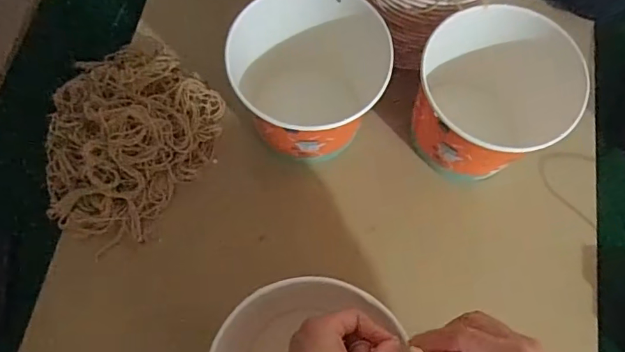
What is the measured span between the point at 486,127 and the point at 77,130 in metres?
0.49

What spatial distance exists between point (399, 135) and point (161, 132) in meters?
0.28

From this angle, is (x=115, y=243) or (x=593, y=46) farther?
(x=593, y=46)

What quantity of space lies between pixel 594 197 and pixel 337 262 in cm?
31.8

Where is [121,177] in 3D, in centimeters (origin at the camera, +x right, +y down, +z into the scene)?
(-20.7, 0.2, 53.5)

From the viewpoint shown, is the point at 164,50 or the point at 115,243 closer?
the point at 115,243

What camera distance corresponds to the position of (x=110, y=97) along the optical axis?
1.837 ft

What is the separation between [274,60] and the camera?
1.732 ft

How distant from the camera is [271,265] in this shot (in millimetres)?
558

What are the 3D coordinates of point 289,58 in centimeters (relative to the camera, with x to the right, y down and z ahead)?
(-2.5, -12.6, 52.6)

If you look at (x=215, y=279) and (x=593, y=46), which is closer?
(x=215, y=279)

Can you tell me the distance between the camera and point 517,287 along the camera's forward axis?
0.55m

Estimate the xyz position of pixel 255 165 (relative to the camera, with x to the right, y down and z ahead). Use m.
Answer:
(-0.067, -0.012, 0.577)

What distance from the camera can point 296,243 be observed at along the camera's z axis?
561 millimetres

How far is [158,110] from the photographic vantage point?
540 mm

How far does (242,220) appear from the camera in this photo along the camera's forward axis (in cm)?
56.6

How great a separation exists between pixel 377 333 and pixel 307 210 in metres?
0.21

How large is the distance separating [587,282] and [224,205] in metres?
0.42

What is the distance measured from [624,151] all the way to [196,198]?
1.665ft

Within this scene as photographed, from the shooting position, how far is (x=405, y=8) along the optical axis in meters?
0.53

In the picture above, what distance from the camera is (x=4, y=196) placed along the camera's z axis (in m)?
0.62
